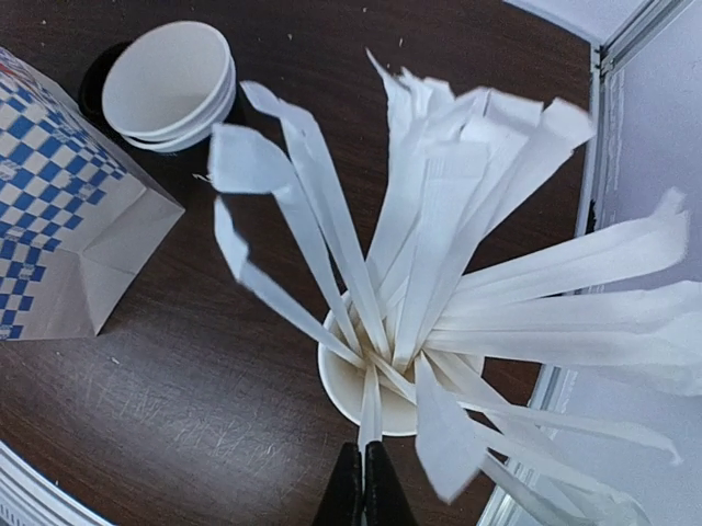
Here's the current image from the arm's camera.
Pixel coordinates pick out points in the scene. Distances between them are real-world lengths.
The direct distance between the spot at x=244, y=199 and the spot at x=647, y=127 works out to 422 mm.
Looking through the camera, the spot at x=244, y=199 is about 306 mm away.
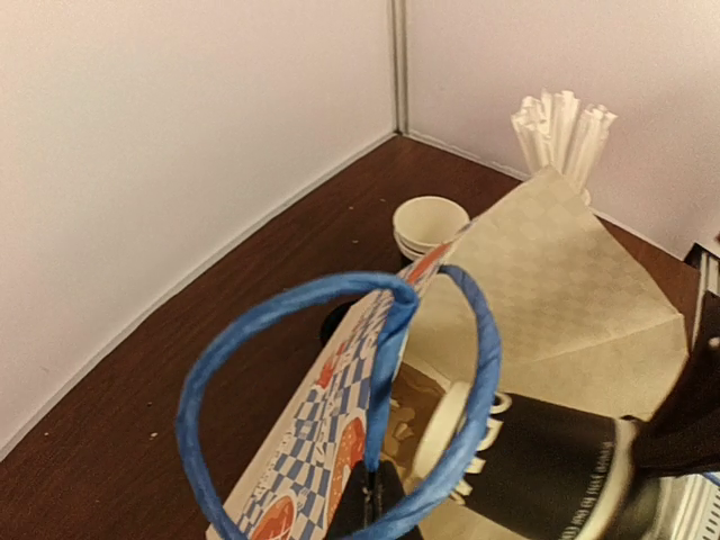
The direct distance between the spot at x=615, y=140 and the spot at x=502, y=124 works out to 235 mm.
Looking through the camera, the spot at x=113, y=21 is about 311 mm away.
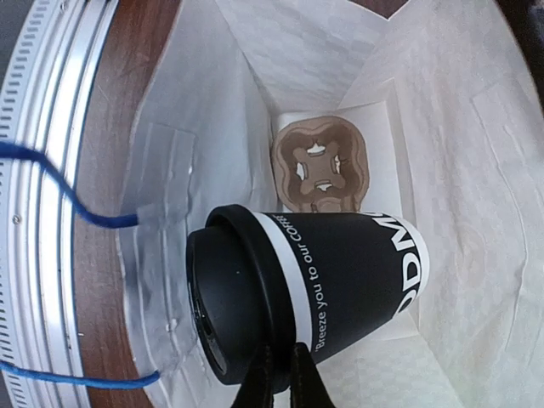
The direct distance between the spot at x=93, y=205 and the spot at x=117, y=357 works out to 189 mm.
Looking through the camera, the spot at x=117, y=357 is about 285 mm away.
